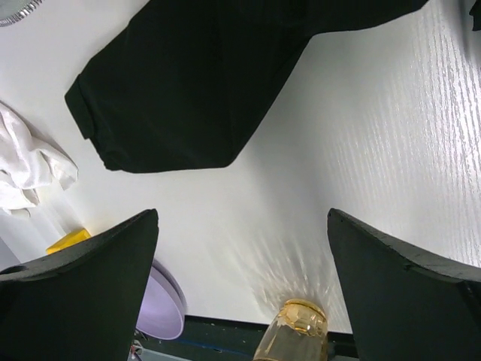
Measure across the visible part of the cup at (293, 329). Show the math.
True size ~ 7.5 cm
Endpoints: (267, 329), (327, 329)
Size in pixels = 327 - 267 = 60 px
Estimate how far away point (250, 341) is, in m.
0.46
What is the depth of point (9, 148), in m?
0.44
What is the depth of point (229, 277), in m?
0.41
